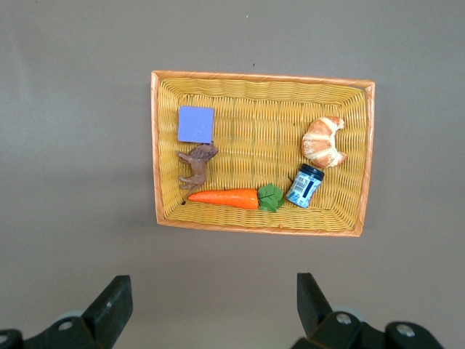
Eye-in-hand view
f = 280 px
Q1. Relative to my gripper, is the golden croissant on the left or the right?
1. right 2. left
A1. 1

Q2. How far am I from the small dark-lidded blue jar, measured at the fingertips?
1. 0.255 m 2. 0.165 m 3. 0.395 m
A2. 3

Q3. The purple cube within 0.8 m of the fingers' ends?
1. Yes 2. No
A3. 1

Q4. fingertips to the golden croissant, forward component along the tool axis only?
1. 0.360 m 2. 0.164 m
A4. 1

